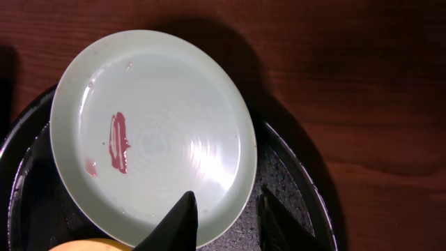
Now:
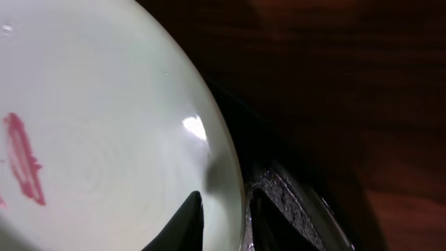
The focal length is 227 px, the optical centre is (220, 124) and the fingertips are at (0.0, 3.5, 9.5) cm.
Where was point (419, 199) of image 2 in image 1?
[354, 165]
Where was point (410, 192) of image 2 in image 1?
[348, 161]
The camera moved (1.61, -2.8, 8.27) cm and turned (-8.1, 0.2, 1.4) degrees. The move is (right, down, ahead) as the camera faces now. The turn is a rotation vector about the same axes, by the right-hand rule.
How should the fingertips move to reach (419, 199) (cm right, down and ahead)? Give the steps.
Match in image 1: (354, 165)
Lens distortion: small
Without the rotation = (354, 165) rotated by (8.1, -0.2, -1.4) degrees = (352, 129)
Parallax in y = 129 - 199 = -70 px
Pixels from centre = 129 - 124 = 5 px
Depth = (focal length × move down - pixels from centre × move ahead) / parallax = (227 × (-2.8) - 5 × 8.27) / (-70) = (-635.6 - 41.35) / (-70) = -676.95 / (-70) = 9.7 cm
Right of the camera = (x - centre x) × depth / focal length = (419 - 220) × 9.7 / 227 = 8.5 cm
Down from the camera = (y - centre y) × depth / focal length = (199 - 124) × 9.7 / 227 = 3.2 cm
From the fingertips = (right, down, depth) - fingertips = (8.5, 3.2, 9.7) - (0.0, 3.5, 9.5) = (8.5, -0.3, 0.2) cm
Is that point where the fingertips would close? no
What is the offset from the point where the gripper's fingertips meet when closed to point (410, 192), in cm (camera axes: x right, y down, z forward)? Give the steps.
Match in image 1: (348, 161)
Lens distortion: small
Without the rotation = (348, 161) rotated by (8.1, -0.2, -1.4) degrees = (346, 125)
Parallax in y = 125 - 192 = -67 px
Pixels from centre = 125 - 124 = 1 px
Depth = (focal length × move down - pixels from centre × move ahead) / parallax = (227 × (-2.8) - 1 × 8.27) / (-67) = (-635.6 - 8.27) / (-67) = -643.87 / (-67) = 9.6 cm
Right of the camera = (x - centre x) × depth / focal length = (410 - 220) × 9.6 / 227 = 8.0 cm
Down from the camera = (y - centre y) × depth / focal length = (192 - 124) × 9.6 / 227 = 2.9 cm
From the fingertips = (right, down, depth) - fingertips = (8.0, 2.9, 9.6) - (0.0, 3.5, 9.5) = (8.0, -0.6, 0.1) cm
Is that point where the fingertips would close? no
